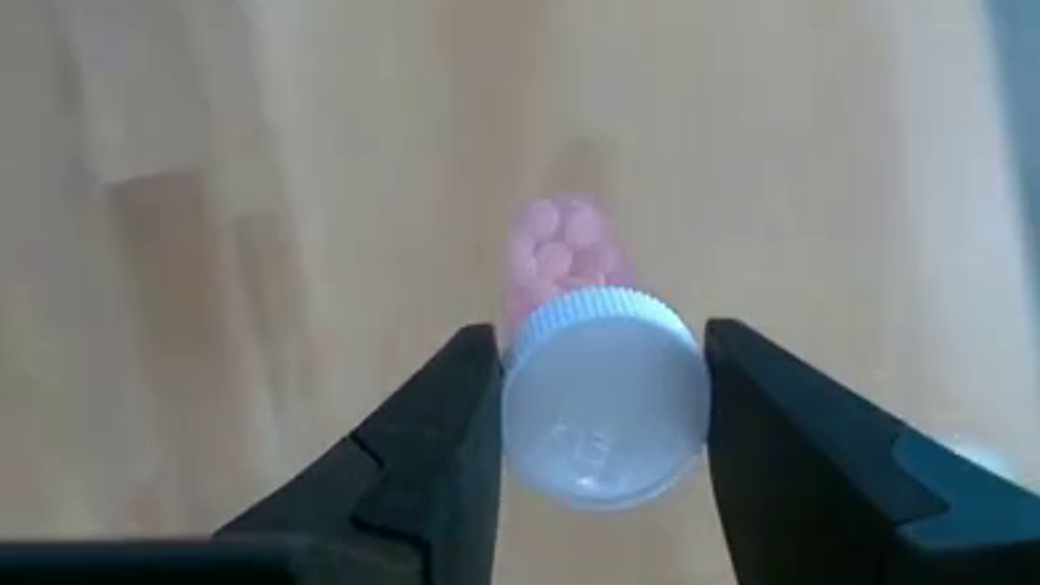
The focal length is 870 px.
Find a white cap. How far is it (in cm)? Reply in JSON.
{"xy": [605, 386], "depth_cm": 10.1}
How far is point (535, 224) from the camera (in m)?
0.162
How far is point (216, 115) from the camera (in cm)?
33.4
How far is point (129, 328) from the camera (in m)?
0.329
